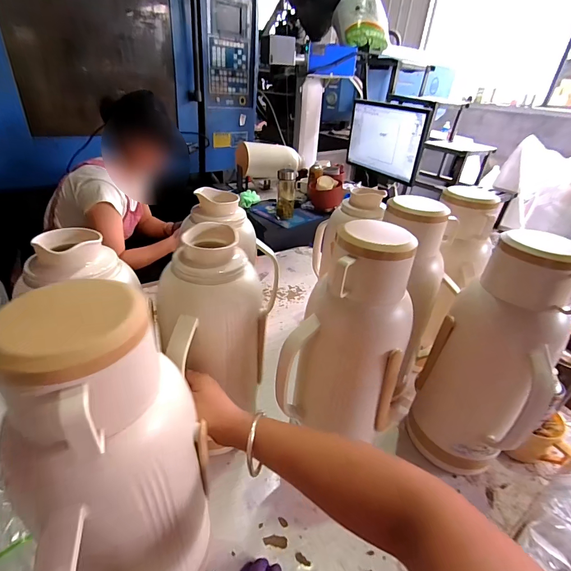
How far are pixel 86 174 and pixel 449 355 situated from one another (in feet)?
3.84

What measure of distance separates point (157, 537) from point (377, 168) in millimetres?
1558

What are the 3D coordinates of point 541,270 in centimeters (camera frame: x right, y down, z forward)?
(32.8, -1.9, 42.5)

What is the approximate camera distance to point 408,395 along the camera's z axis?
0.74 m

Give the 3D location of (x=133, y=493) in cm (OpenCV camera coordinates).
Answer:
(-11.7, 16.0, 25.5)

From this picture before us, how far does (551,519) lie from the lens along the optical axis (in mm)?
600

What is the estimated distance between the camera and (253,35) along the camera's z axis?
5.419 feet

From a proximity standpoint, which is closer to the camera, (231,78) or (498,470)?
(498,470)

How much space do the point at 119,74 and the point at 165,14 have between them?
313 millimetres

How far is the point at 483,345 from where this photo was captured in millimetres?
509

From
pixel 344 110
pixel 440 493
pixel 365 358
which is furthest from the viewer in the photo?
pixel 344 110

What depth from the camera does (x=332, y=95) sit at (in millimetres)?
2525

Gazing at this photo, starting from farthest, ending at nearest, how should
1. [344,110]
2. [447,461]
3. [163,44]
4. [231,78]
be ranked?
1. [344,110]
2. [231,78]
3. [163,44]
4. [447,461]

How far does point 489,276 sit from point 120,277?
0.51m

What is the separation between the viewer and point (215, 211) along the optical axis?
0.59m

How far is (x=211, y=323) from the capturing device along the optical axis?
43.8 cm

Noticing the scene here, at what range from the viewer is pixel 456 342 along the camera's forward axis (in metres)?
0.54

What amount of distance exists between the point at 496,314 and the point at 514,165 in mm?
2436

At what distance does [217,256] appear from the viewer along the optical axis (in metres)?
0.43

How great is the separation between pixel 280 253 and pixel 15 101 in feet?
3.64

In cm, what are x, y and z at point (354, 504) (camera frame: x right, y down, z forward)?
(6.4, 20.4, 30.9)

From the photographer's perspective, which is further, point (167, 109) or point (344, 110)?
point (344, 110)

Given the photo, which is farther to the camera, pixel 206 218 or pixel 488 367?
pixel 206 218
